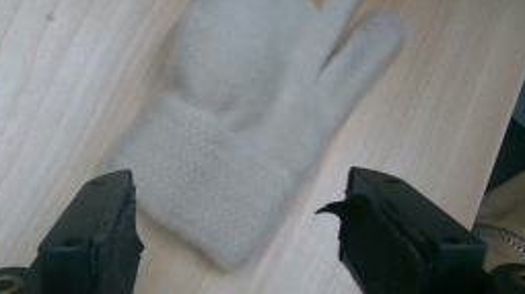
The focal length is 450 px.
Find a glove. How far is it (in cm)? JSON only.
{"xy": [221, 149], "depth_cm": 19.2}
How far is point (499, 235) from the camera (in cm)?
24.9
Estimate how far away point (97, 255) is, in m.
0.078
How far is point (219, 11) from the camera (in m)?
0.189
